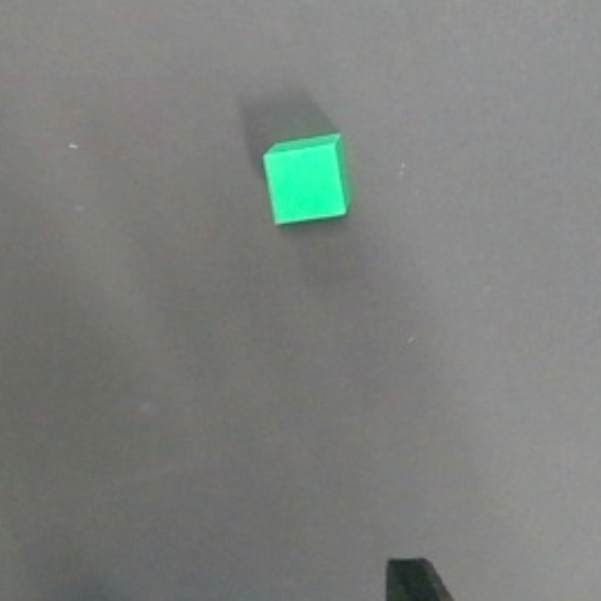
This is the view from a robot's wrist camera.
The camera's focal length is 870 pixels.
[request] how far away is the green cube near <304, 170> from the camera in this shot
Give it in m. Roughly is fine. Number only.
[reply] 0.43
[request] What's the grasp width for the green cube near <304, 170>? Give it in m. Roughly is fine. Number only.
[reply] 0.04
